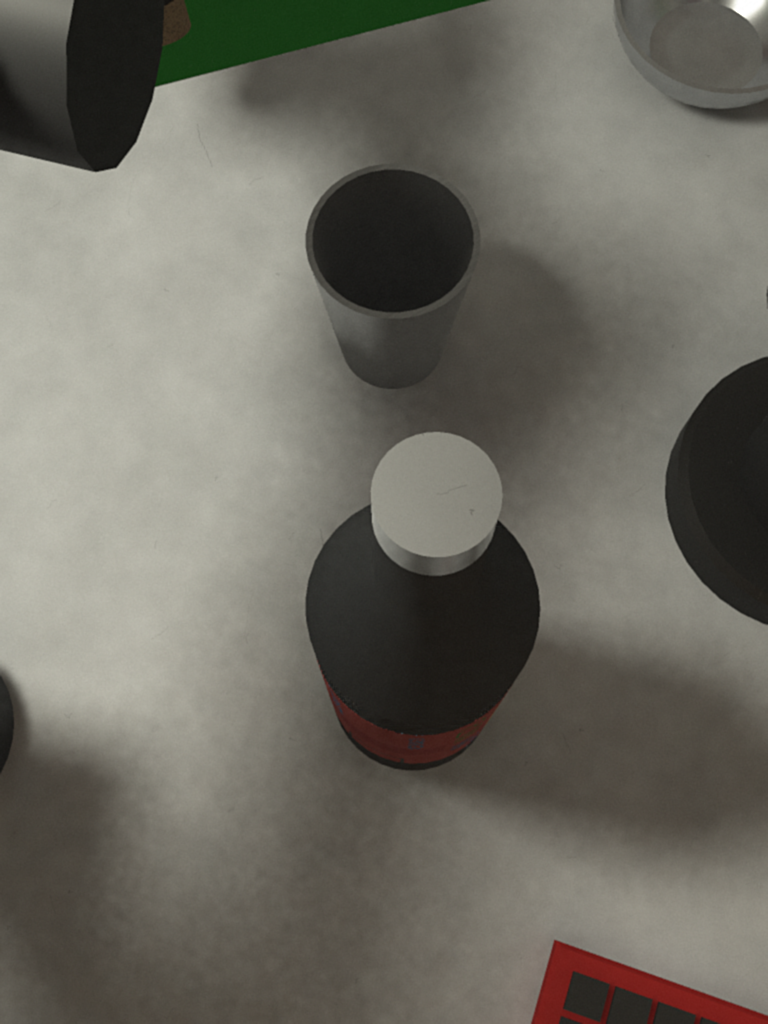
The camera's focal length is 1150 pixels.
A string stretched from the bottle at [422, 605] to the cup at [392, 267] would measure 12.4 in.
A string stretched from point [83, 314] to point [100, 39] would measure 12.5 in.
A string stretched from point [722, 480] to point [332, 463] would measure 7.5 in.
A string stretched from point [753, 719] to point [119, 171] would measure 17.3 in.
Looking through the camera, the bottle at [422, 605] is about 12.0 in away.
The cup at [392, 267] sits 22.9 in from the camera.
Measured from the camera, point [332, 463] is 23.0 in away.
